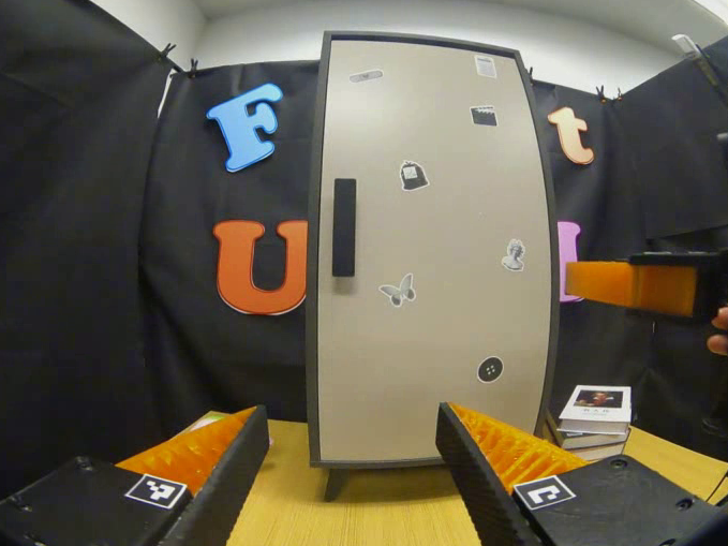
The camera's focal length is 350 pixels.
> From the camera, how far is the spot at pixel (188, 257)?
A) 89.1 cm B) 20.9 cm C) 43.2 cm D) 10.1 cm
A) 89.1 cm
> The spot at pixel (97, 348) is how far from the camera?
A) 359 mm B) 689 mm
B) 689 mm
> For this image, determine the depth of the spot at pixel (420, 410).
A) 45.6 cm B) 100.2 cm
A) 45.6 cm
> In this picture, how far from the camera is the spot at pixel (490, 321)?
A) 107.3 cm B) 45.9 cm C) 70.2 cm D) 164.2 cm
B) 45.9 cm
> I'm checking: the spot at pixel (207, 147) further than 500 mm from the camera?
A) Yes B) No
A) Yes
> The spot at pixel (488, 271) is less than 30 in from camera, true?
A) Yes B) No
A) Yes
